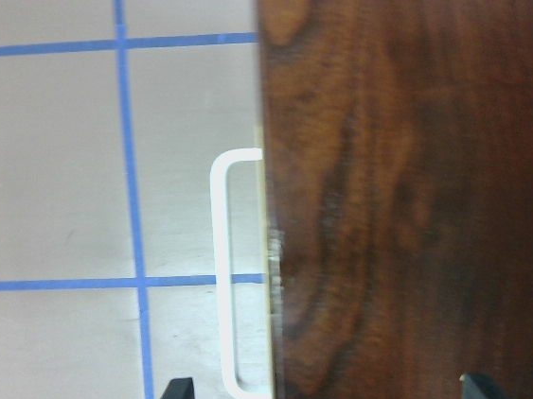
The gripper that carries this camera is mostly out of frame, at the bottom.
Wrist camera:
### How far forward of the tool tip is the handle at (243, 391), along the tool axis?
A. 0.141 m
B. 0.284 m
B

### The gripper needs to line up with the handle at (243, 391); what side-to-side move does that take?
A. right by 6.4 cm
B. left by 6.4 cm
B

